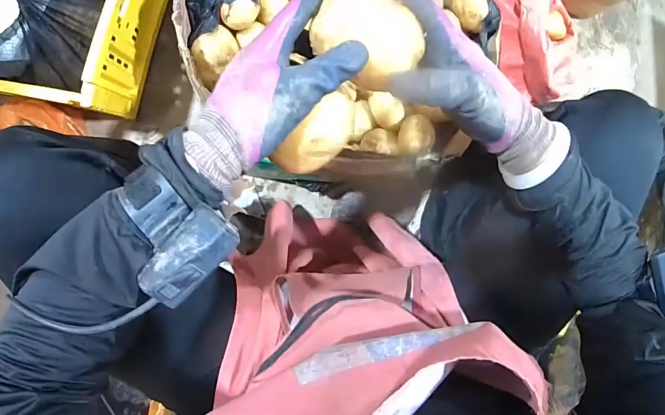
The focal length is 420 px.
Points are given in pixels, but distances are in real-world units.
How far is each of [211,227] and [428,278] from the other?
1.080ft

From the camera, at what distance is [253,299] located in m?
0.448

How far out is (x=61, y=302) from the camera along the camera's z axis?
0.803 feet

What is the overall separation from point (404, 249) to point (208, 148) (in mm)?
362

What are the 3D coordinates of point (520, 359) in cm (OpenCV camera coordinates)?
(14.6, 11.8, 28.5)

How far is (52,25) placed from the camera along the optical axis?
0.443 m

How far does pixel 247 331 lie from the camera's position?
417 mm

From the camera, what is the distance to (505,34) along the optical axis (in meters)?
0.644

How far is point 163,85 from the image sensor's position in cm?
74.9

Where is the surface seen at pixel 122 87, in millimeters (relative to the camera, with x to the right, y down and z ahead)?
(-353, -202, 620)

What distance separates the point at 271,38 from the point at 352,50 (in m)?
0.060

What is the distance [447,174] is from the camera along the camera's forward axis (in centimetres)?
68.3

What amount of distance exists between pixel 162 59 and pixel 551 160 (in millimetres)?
713

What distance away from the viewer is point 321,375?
299 mm

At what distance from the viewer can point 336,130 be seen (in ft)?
1.036

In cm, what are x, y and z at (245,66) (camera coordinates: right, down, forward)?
(-6.1, -10.0, 27.9)
